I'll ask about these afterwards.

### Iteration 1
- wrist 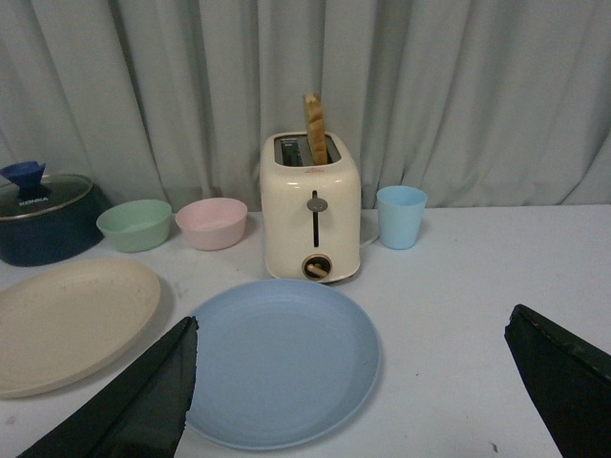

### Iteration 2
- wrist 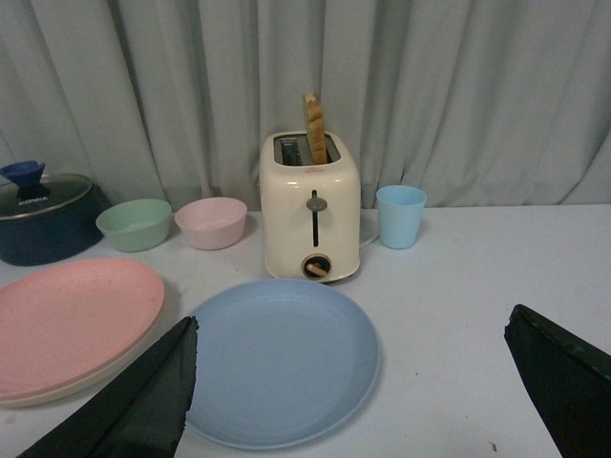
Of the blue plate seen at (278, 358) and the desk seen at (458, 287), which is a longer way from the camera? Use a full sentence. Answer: Of the two, the blue plate seen at (278, 358) and the desk seen at (458, 287), the farther is the desk.
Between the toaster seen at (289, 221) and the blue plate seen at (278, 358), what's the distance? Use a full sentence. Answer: The direct distance between the toaster seen at (289, 221) and the blue plate seen at (278, 358) works out to 16.1cm.
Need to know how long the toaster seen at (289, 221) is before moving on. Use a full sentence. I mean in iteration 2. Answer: The physical length of the toaster seen at (289, 221) comes to roughly 18.4cm.
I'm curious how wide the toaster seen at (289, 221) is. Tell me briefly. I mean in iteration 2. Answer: For the toaster seen at (289, 221), the width is 12.6cm.
